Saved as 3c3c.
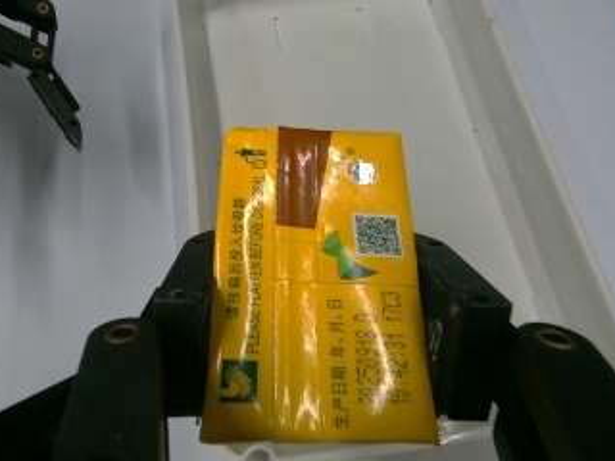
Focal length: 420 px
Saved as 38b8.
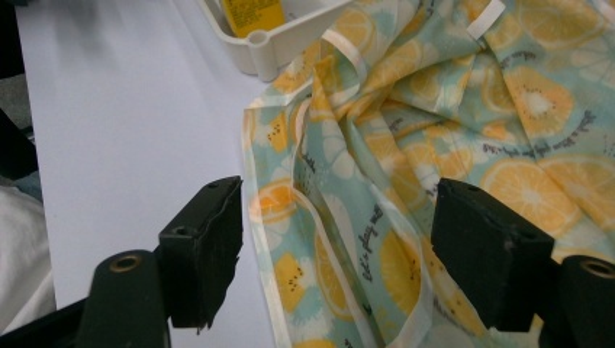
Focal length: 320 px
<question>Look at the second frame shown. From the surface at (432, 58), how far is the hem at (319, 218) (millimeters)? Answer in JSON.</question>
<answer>{"estimate_mm": 119}</answer>
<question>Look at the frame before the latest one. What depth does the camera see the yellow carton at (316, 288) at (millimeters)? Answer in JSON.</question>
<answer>{"estimate_mm": 82}</answer>
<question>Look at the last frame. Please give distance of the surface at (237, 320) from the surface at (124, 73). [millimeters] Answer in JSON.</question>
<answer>{"estimate_mm": 243}</answer>
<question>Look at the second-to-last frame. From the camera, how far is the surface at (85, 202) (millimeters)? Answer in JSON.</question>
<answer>{"estimate_mm": 263}</answer>
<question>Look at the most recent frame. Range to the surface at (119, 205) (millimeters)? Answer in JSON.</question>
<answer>{"estimate_mm": 219}</answer>
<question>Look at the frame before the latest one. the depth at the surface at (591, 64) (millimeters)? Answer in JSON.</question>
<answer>{"estimate_mm": 326}</answer>
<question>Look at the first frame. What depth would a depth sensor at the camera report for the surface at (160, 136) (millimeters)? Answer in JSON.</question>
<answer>{"estimate_mm": 281}</answer>
